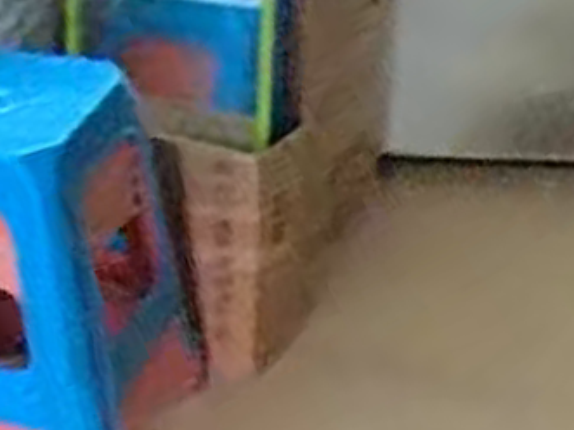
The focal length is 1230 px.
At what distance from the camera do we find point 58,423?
1.59m

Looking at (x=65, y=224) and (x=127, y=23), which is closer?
(x=65, y=224)

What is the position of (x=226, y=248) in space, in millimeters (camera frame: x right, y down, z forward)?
(-90, 50, 1824)

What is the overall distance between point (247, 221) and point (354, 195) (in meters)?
0.23

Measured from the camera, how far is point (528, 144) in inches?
94.53

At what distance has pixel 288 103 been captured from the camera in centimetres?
182.7

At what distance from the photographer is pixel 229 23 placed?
7.211 ft

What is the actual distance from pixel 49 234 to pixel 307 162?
49.4 cm

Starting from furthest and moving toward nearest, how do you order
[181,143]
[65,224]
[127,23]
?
[127,23] → [181,143] → [65,224]

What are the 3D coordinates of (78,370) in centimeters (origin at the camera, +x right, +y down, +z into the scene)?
(-26.5, 19.8, 156.8)

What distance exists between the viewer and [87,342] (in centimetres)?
155.4

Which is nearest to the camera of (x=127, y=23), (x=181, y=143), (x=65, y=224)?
(x=65, y=224)

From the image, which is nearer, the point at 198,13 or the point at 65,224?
the point at 65,224

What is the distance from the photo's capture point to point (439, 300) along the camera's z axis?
221.0cm

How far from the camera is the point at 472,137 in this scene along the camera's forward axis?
7.854 ft

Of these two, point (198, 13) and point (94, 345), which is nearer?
point (94, 345)

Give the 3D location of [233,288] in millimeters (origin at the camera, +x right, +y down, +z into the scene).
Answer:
(-80, 110, 1837)

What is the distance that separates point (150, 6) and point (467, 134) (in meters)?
0.68

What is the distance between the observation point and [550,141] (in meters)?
2.38

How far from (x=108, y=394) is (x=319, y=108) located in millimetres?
561

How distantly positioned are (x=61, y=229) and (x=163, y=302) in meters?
0.33

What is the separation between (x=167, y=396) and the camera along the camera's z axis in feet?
6.00

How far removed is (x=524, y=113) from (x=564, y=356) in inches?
19.61
